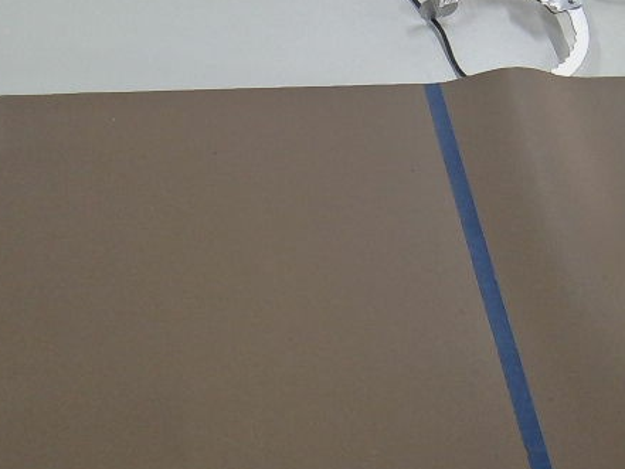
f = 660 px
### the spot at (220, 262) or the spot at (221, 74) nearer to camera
spot at (220, 262)

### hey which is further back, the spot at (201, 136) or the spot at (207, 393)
spot at (201, 136)

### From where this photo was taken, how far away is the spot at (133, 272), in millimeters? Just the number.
313

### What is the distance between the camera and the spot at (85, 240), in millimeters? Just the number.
318

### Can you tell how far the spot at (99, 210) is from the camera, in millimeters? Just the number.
326

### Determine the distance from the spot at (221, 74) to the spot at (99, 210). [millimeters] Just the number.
213

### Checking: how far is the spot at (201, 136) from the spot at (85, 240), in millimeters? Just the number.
80

